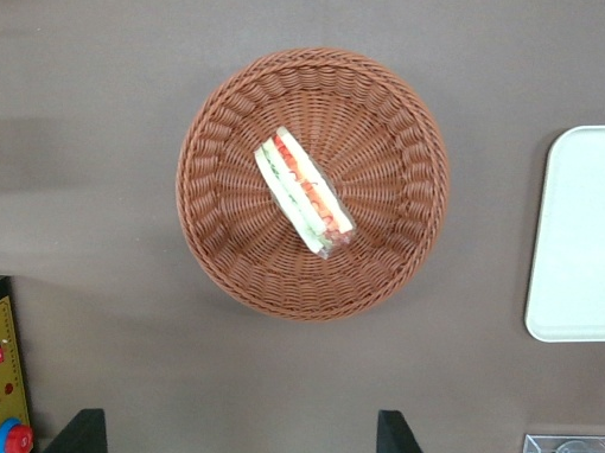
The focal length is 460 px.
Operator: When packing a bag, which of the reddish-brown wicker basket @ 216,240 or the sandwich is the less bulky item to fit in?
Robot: The sandwich
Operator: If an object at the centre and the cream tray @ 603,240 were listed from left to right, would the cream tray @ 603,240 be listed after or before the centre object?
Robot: After
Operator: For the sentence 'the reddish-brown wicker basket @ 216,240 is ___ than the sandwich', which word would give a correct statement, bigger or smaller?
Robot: Bigger
